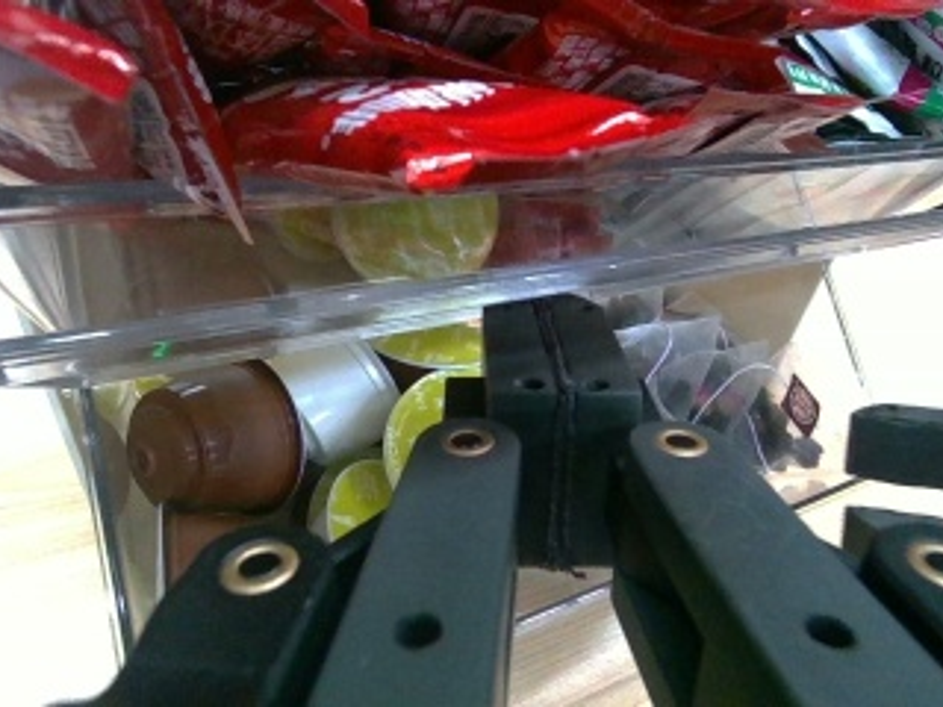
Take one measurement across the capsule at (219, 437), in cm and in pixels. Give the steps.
Physical span ≈ 4.5 cm
Opposite edges: (128, 437), (299, 437)
Apparent span = 299 - 128 = 171 px
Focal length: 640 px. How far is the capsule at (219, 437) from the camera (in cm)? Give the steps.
Depth = focal length · physical span / apparent span = 640 · 4.5 / 171 = 16.8 cm
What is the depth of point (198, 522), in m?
0.16
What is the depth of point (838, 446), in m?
0.26
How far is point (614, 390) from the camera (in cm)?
8.6
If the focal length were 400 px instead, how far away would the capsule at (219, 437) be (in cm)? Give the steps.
Depth = focal length · physical span / apparent span = 400 · 4.5 / 171 = 10.5 cm
